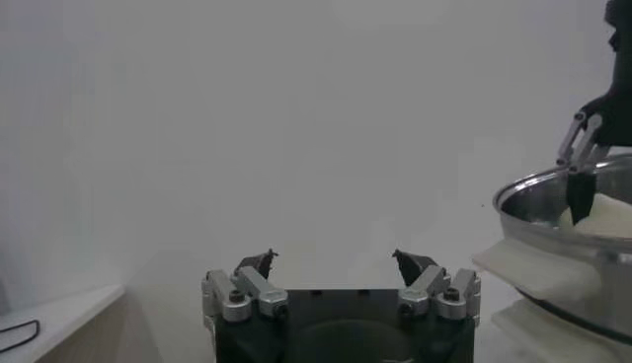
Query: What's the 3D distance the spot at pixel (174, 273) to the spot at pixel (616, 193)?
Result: Approximately 72.1 cm.
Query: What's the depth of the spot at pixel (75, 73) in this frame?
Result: Approximately 59.3 cm.
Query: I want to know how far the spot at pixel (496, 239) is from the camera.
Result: Approximately 64.0 cm.
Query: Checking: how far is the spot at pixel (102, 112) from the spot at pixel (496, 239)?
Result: Approximately 79.8 cm.
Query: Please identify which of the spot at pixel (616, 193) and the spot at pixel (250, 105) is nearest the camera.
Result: The spot at pixel (616, 193).
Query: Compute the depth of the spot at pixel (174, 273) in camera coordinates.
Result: Approximately 66.1 cm.
